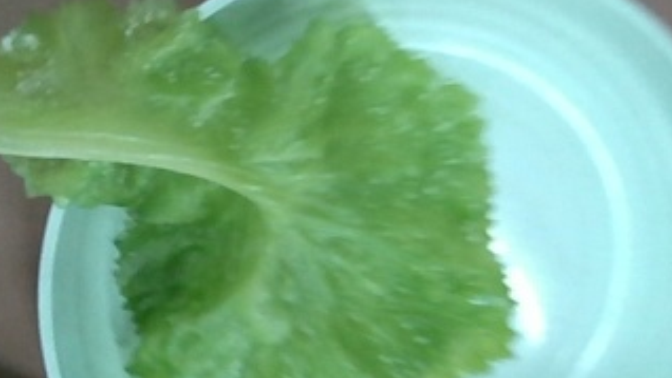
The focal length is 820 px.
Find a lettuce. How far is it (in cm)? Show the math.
Location: (313, 286)
Edge pixels: (124, 296), (406, 50)
Apparent size = sqrt((406 - 124)^2 + (296 - 50)^2) = 374 px
Actual size: about 10.3 cm
Depth = focal length * actual size / apparent size = 820 * 10.3 / 374 = 22.6 cm
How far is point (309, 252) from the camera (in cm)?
22.0
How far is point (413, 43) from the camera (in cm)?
22.7
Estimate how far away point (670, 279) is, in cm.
25.2
